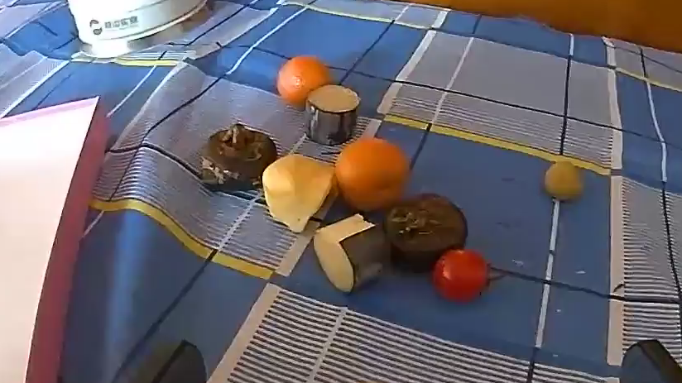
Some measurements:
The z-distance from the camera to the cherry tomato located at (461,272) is 24.0 centimetres.
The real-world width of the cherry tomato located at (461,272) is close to 2.8 centimetres.
